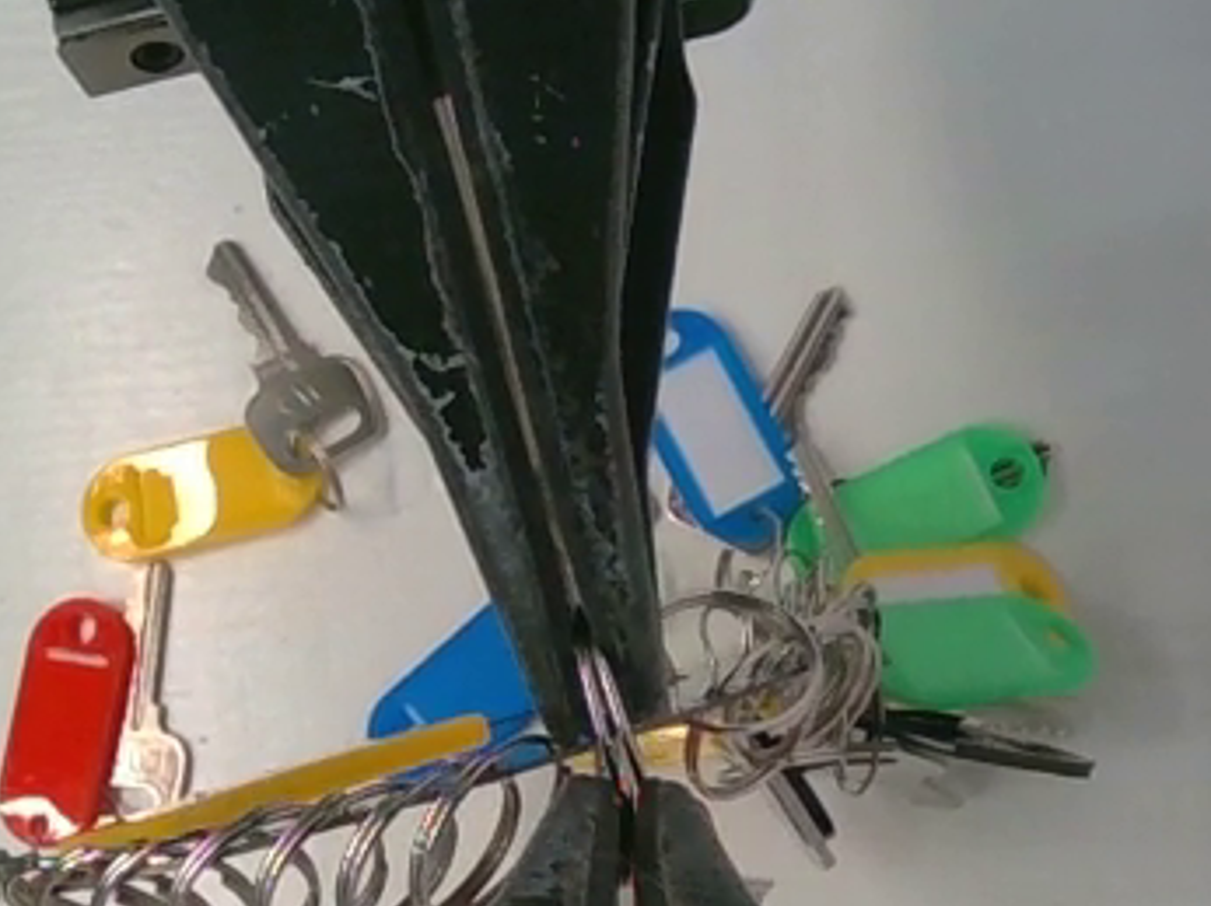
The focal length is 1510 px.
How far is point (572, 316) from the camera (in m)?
0.13
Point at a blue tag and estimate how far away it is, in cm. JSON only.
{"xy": [719, 439], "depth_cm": 27.9}
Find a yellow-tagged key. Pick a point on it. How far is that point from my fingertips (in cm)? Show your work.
Where the fingertips would meet: at (624, 815), depth: about 14.9 cm
Yellow-tagged key: at (180, 498), depth: about 29.4 cm
Forward = object depth - fingertip depth = 29.4 - 14.9 = 14.5 cm
Right of the fingertips: about -8.9 cm
Down from the fingertips: about -4.5 cm
Distance = sqrt(forward^2 + right^2 + down^2) = sqrt(14.5^2 + (-8.9)^2 + (-4.5)^2) = 17.6 cm
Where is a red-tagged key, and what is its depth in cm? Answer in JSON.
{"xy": [78, 659], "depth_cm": 29.4}
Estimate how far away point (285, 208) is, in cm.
13.0
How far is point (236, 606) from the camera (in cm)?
29.5
